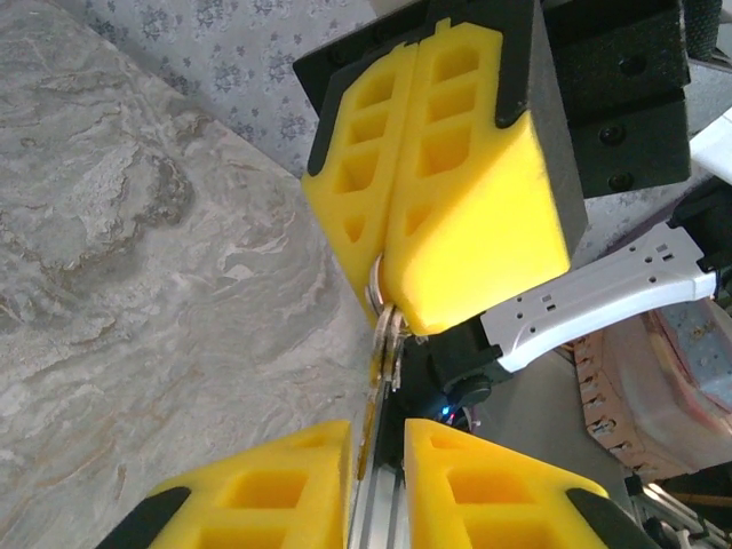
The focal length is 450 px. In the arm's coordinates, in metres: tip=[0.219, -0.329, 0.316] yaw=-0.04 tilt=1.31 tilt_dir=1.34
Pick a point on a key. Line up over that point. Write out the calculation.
Key: pixel (387, 326)
Spot straight below the gripper: below the picture
Gap right in the picture ≈ -0.015 m
Gap up in the picture ≈ 0.007 m
Picture right, in the arm's axes = (cos(yaw), sin(yaw)) = (cos(-0.04), sin(-0.04)) = (0.999, -0.040)
Picture up, in the arm's axes = (-sin(yaw), cos(yaw)) = (0.040, 0.999)
Move = gap right * picture right + gap up * picture up = -0.015 * (0.999, -0.040) + 0.007 * (0.040, 0.999) = (-0.015, 0.008) m
Target = tip + move = (0.219, -0.329) + (-0.015, 0.008) = (0.204, -0.321) m
Length of the move = sqrt((-0.015)^2 + 0.008^2) = 0.017 m
Lined up before moving (within 0.02 m)? 0.017 < 0.02, so yes
